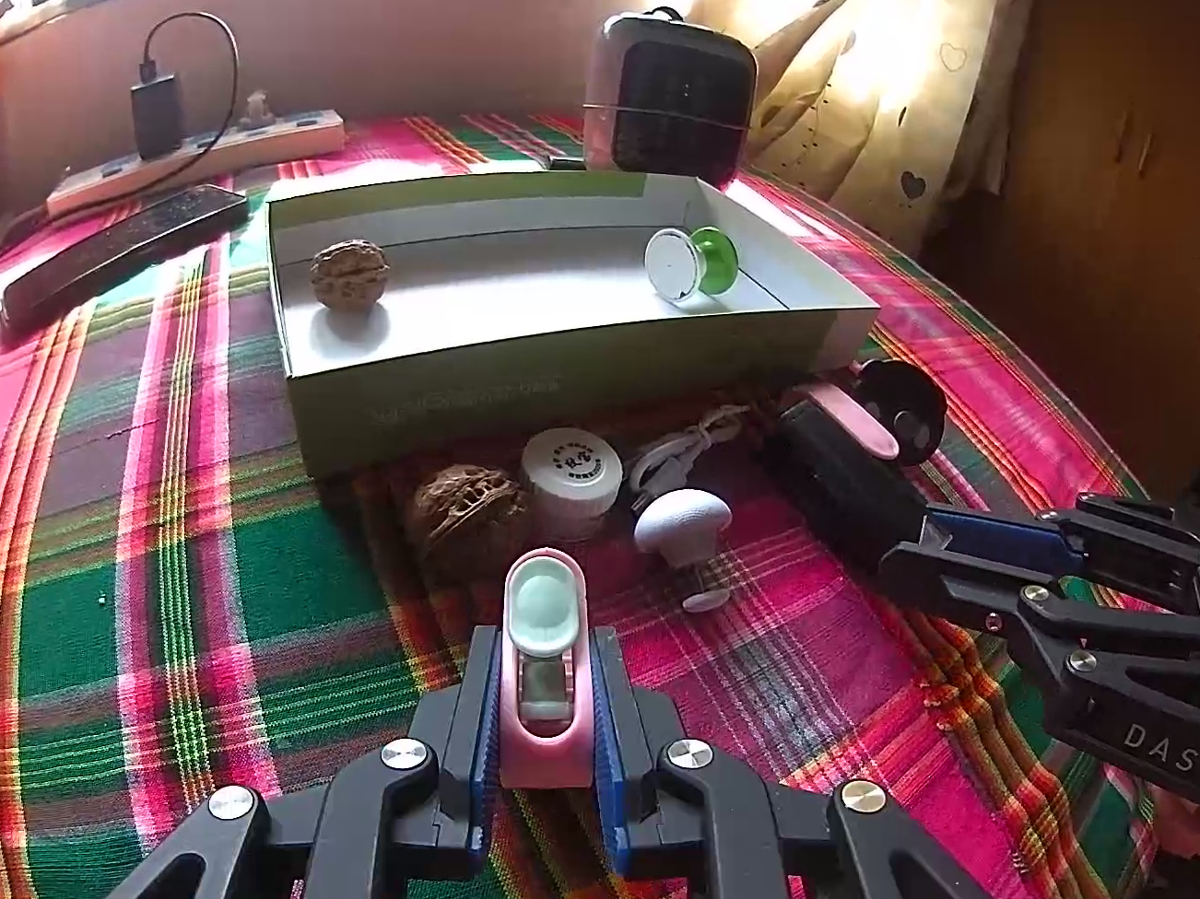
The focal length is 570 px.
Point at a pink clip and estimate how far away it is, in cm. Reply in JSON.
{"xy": [549, 746], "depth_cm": 9.6}
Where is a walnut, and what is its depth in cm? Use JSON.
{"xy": [349, 273], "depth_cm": 19.5}
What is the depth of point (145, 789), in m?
0.093
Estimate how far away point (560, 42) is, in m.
0.495
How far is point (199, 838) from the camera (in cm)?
5.4
